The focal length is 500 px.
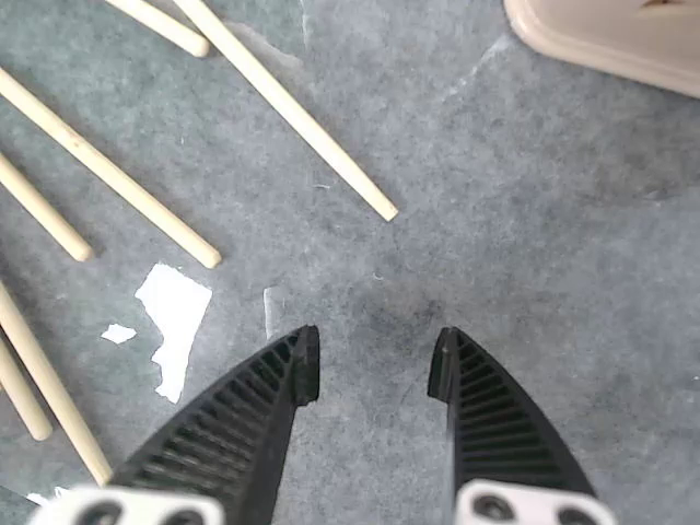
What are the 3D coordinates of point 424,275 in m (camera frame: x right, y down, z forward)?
(0.025, 0.006, 0.150)

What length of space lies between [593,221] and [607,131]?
0.03 metres

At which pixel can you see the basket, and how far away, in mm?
(611, 38), 128 mm

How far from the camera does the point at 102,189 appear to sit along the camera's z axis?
0.15 m

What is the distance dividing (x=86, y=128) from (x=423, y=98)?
0.329 ft

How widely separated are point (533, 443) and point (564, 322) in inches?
2.76

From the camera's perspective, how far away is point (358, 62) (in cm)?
14.3

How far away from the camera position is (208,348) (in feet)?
0.51

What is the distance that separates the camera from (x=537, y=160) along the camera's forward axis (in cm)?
14.4

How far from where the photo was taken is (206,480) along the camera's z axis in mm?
81

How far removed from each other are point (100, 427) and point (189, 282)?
0.186ft

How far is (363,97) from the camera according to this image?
14.5 centimetres

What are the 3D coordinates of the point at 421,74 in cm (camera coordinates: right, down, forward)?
(2.2, -5.2, 14.3)

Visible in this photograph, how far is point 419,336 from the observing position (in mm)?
152

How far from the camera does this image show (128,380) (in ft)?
0.52
